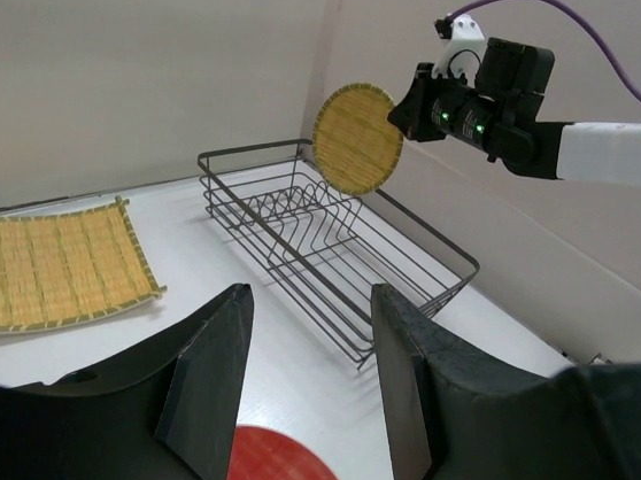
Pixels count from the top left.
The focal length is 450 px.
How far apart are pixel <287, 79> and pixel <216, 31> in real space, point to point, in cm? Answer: About 20.7 cm.
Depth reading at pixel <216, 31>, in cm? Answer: About 75.0 cm.
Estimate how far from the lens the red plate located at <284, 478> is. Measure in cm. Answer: About 43.5 cm.
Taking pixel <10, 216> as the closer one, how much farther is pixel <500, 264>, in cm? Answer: About 17.8 cm.
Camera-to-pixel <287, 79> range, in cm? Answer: About 92.6 cm.
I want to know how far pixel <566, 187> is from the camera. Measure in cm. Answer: About 70.4 cm.
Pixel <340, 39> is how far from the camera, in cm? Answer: About 91.4 cm.
